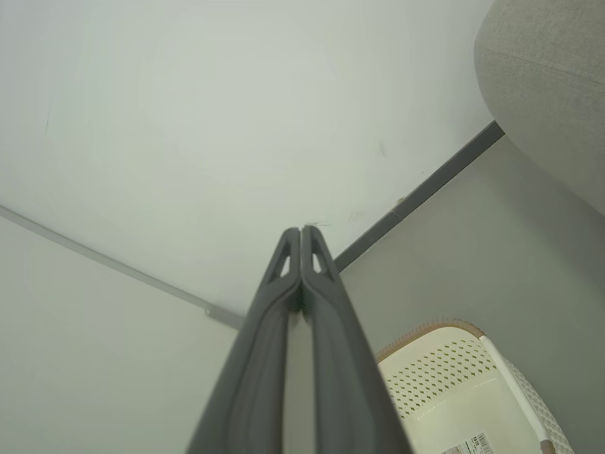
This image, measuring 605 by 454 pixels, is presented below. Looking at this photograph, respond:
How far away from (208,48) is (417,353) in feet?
2.21

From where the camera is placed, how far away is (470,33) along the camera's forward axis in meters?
0.61

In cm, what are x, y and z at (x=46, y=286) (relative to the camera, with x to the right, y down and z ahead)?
(-67.9, 15.9, 78.1)

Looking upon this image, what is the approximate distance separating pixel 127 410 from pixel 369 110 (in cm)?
90.5

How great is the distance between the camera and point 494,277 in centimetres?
59.0

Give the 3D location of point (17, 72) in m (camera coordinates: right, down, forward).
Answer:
(-0.613, -0.333, 0.614)

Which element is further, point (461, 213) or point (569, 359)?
point (461, 213)

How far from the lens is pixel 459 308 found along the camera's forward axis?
61.2 cm

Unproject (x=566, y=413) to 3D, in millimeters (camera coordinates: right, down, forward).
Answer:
(347, 246, 416)

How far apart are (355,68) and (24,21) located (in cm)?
66.7

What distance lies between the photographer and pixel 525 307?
20.60 inches

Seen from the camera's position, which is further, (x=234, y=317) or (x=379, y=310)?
(x=234, y=317)

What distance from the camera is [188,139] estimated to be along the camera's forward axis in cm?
73.2

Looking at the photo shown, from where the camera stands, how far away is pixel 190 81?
652 mm

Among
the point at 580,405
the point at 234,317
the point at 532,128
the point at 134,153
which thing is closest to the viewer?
the point at 532,128

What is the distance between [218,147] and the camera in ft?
2.44

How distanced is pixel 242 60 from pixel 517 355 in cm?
72.0

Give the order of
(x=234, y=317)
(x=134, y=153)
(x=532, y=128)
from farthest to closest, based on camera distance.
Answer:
(x=234, y=317)
(x=134, y=153)
(x=532, y=128)

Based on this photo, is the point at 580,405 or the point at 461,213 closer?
the point at 580,405

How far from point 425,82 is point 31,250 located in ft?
3.56

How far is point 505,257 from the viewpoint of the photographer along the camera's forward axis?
0.59 meters

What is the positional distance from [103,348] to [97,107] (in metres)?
0.60

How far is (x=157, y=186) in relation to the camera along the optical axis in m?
0.81
